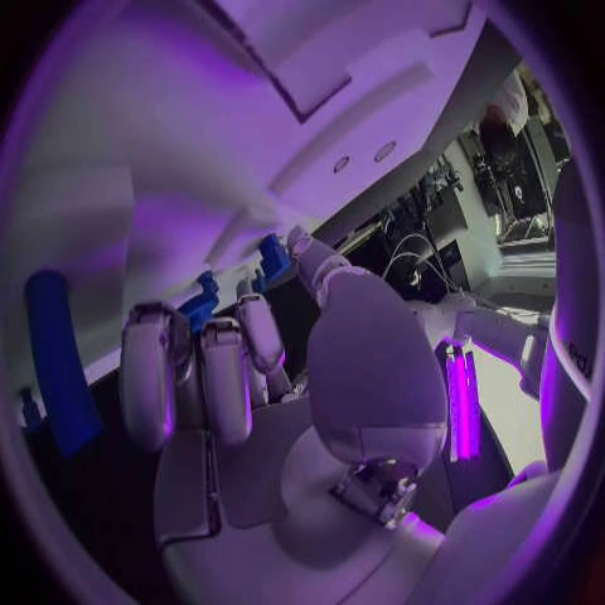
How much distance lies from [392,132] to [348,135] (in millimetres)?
49

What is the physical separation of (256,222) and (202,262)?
0.152 feet

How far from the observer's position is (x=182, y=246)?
7.7 centimetres

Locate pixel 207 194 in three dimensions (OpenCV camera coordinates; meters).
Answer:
(-0.039, -0.038, 0.062)

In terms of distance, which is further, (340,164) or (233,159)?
(340,164)

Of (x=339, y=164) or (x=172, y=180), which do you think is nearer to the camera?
(x=172, y=180)

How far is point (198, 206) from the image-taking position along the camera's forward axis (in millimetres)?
63

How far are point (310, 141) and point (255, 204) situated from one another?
0.043 metres

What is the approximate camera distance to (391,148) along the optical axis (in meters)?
0.107

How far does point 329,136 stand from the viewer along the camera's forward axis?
0.072m

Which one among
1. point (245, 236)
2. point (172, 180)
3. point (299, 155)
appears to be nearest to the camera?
point (172, 180)

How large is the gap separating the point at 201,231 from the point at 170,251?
19 millimetres

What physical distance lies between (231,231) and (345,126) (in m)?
0.081

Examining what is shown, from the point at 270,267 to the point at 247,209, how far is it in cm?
4.6

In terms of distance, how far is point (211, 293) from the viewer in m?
0.129

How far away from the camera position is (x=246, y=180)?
0.071 meters

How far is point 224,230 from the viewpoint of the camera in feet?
0.312

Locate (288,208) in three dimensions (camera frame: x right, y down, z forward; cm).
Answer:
(-0.7, -5.5, 11.6)

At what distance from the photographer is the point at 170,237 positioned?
0.065m

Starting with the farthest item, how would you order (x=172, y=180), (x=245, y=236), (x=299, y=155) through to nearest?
(x=245, y=236)
(x=299, y=155)
(x=172, y=180)

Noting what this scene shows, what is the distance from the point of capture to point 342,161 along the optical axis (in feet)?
0.309

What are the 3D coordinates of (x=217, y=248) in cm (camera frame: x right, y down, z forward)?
(-5.4, -2.9, 10.4)
